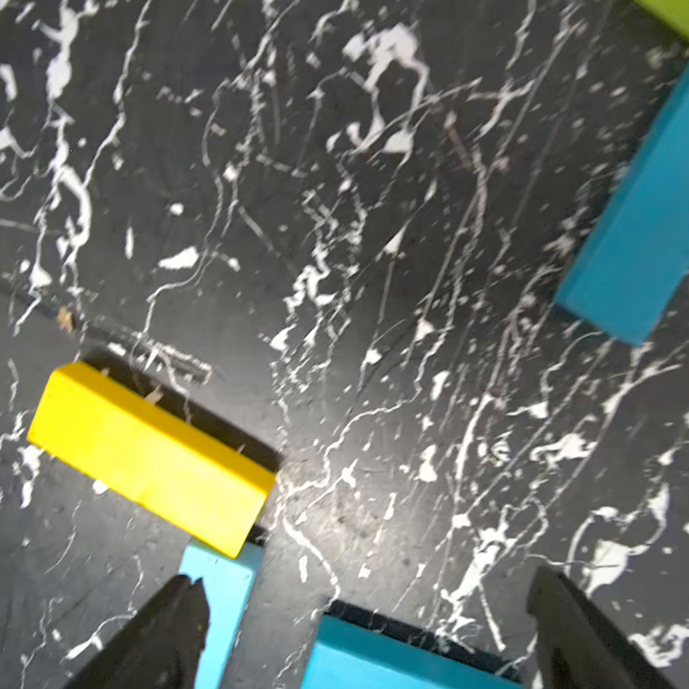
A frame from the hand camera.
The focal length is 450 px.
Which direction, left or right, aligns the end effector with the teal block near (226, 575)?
left
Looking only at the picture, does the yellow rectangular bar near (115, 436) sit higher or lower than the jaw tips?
higher
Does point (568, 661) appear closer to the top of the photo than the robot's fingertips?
no
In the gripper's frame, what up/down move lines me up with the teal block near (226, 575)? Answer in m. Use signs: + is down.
0.065
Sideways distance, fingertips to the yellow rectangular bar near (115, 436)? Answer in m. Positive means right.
-0.096
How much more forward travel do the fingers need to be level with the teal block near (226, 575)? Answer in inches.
2.1
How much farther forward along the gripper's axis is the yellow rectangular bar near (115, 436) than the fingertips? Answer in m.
0.070
